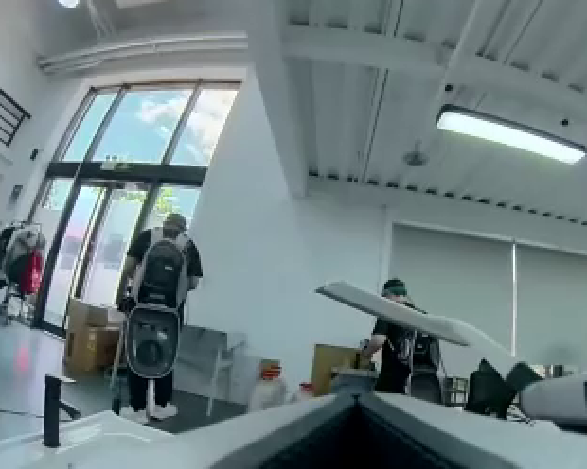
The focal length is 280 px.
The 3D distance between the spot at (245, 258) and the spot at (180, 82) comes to 365 cm.
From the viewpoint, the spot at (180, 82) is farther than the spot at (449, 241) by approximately 161 cm.
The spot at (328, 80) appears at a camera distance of 199 cm.
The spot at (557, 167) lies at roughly 203 cm from the camera.
